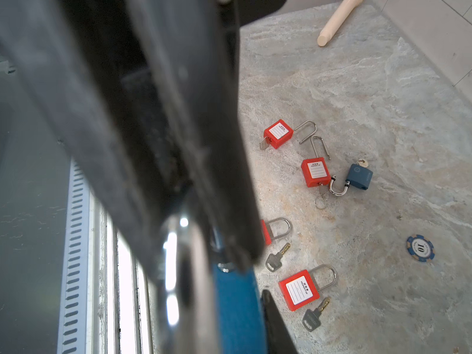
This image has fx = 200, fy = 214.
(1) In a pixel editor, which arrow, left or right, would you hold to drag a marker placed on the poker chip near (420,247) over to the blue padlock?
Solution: left
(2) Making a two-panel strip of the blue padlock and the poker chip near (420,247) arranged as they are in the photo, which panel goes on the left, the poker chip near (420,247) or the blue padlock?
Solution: the blue padlock
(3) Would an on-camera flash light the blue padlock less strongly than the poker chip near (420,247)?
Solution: no
